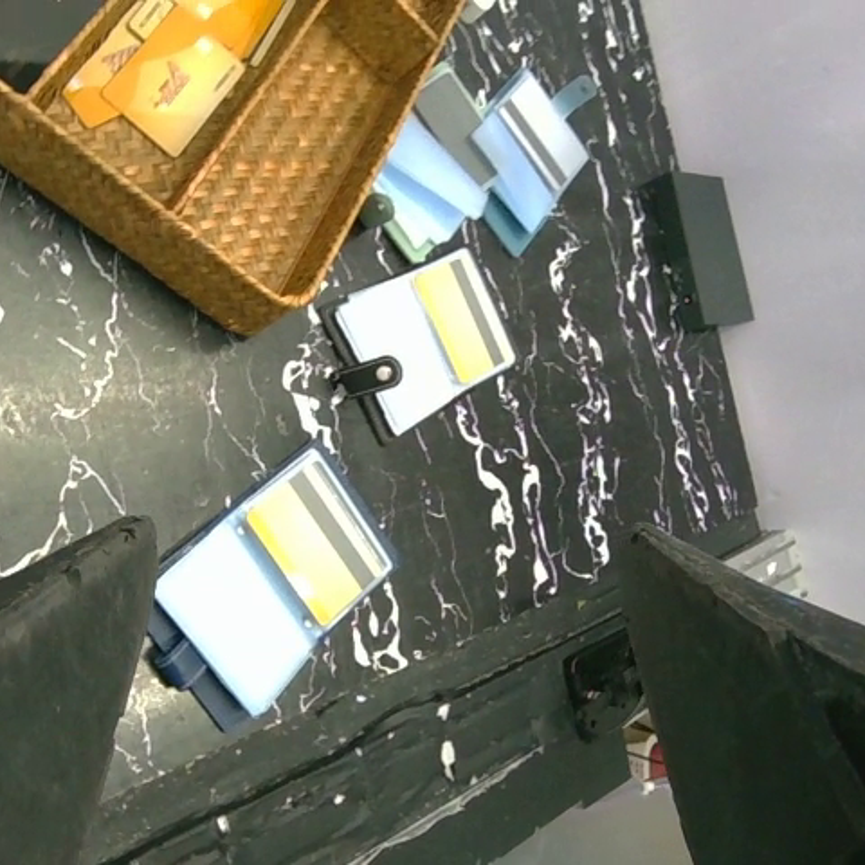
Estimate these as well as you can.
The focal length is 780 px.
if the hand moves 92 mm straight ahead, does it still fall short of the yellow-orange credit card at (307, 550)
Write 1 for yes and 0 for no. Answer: 1
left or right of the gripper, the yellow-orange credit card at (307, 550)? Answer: Left.
